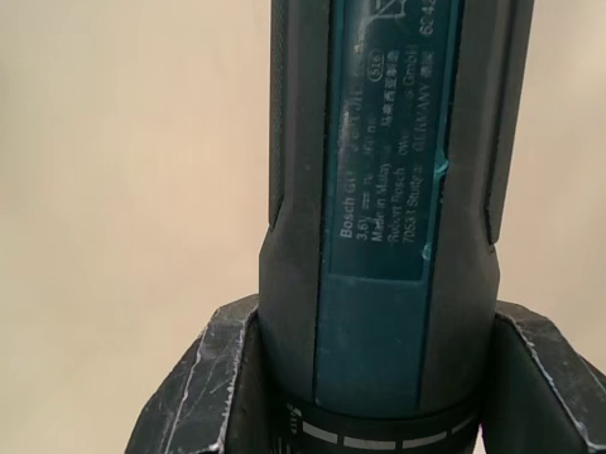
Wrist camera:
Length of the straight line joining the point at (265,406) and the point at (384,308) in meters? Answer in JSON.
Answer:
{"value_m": 0.03}
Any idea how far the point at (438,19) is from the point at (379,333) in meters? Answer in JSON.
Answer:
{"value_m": 0.04}
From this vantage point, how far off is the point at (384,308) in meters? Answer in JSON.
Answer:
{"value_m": 0.06}
